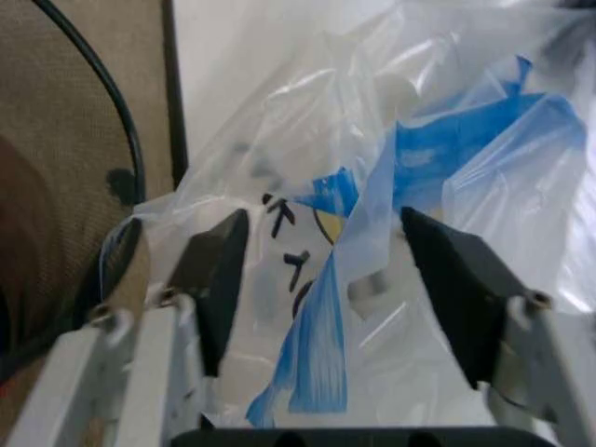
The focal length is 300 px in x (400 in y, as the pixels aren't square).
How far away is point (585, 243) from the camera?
211mm

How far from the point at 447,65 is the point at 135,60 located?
0.665 meters

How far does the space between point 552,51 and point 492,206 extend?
10.5cm

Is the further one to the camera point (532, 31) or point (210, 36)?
point (210, 36)

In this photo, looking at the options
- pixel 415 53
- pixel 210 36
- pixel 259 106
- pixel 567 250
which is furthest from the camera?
pixel 210 36

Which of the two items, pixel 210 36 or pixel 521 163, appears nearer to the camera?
pixel 521 163

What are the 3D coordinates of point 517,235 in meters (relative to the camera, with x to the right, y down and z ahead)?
(0.179, 0.006, 0.241)

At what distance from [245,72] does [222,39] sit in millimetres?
122

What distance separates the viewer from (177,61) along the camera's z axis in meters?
0.732

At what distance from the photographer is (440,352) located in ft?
0.839

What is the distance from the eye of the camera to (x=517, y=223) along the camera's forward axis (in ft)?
0.796

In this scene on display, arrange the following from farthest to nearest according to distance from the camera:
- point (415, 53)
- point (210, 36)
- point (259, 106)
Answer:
point (210, 36)
point (259, 106)
point (415, 53)

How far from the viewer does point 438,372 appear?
0.837 ft

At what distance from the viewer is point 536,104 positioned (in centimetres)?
24.0

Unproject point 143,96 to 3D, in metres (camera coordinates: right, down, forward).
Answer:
(-0.332, -0.212, 0.660)

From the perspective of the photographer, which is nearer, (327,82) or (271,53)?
(327,82)

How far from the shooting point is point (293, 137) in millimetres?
408

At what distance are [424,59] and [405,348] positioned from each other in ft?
0.724

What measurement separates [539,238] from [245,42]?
1.653ft

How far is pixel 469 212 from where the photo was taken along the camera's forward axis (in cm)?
26.0

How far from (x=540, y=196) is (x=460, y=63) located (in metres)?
0.120

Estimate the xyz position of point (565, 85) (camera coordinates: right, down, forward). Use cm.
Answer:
(21.2, -8.3, 23.5)

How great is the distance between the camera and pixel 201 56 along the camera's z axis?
658 mm
